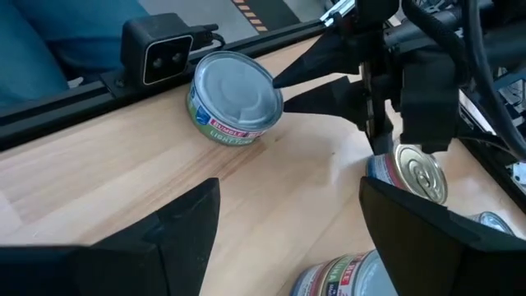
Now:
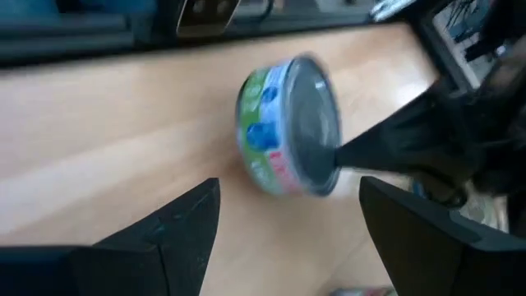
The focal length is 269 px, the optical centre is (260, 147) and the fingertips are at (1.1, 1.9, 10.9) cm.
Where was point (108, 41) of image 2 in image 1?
[92, 104]
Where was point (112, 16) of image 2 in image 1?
[92, 84]
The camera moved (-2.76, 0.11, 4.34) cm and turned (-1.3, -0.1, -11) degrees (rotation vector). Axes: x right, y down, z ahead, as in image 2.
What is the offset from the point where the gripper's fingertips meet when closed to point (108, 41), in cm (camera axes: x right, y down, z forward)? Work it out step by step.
Same point in image 1: (92, 104)
Lens distortion: small
Corrected for the turn = (92, 104) rotated by (1.3, 0.1, 11) degrees = (104, 66)
Parallax in y = 66 − 41 = 25 px
Pixels from centre = 66 − 147 = -81 px
Depth = (focal length × move down − pixels from centre × move ahead) / parallax = (269 × 0.11 − (-81) × 4.34) / 25 = (29.59 − (-351.54)) / 25 = 381.13 / 25 = 15.2 cm
Right of the camera ≈ -8.7 cm
Down from the camera ≈ -6.1 cm
From the fingertips = (right, down, depth) − fingertips = (-8.7, -6.1, 15.2) − (1.1, 1.9, 10.9) = (-9.8, -8.0, 4.3) cm
Between the fingers? no
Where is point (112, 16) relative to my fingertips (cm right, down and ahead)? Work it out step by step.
Same point in image 1: (92, 84)
Lens distortion: small
Corrected for the turn = (92, 84) rotated by (1.3, 0.1, 11) degrees = (107, 47)
Parallax in y = 47 − 16 = 31 px
Pixels from centre = 47 − 147 = -100 px
Depth = (focal length × move down − pixels from centre × move ahead) / parallax = (269 × 0.11 − (-100) × 4.34) / 31 = (29.59 − (-434)) / 31 = 463.59 / 31 = 15.0 cm
Right of the camera ≈ -8.4 cm
Down from the camera ≈ -7.4 cm
From the fingertips = (right, down, depth) − fingertips = (-8.4, -7.4, 15.0) − (1.1, 1.9, 10.9) = (-9.5, -9.3, 4.1) cm
Between the fingers? no
